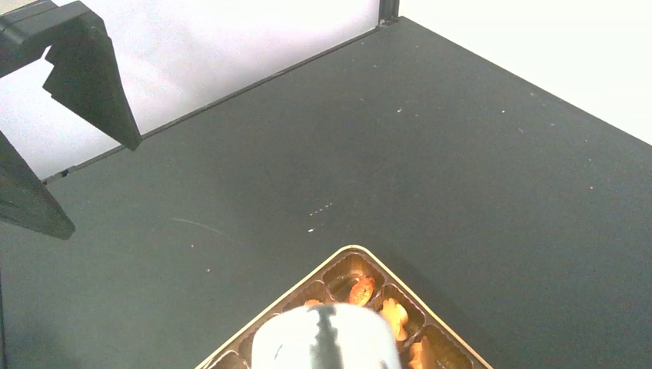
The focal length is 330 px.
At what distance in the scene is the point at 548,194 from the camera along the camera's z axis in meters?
0.38

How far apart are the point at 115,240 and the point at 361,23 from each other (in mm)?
586

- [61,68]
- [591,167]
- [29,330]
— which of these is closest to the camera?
[61,68]

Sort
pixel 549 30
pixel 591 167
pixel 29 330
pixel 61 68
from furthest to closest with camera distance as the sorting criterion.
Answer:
pixel 549 30, pixel 591 167, pixel 29 330, pixel 61 68

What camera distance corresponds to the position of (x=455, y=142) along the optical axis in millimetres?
435

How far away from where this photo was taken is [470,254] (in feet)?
1.11

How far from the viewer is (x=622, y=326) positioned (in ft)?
0.95

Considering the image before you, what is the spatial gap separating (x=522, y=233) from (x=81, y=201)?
1.726 ft

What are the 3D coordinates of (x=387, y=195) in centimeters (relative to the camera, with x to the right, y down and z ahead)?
(7.6, 1.2, 39.2)

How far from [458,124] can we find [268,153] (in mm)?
261

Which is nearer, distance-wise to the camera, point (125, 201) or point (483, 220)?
point (483, 220)

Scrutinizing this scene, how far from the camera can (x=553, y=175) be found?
0.39m

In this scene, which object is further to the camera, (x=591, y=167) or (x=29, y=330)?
(x=591, y=167)

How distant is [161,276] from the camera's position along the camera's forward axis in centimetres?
35.1

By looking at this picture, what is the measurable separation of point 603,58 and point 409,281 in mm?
386

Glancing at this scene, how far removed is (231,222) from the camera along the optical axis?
0.38 meters

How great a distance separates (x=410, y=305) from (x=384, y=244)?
96mm

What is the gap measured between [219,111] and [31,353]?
356mm

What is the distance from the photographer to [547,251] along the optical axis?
0.34m

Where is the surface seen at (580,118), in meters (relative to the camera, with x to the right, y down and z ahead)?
(0.349, -0.091, 0.445)

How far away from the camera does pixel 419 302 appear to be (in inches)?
10.24

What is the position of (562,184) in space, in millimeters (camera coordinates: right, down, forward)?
(279, -2, 383)

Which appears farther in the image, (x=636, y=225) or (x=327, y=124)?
(x=327, y=124)
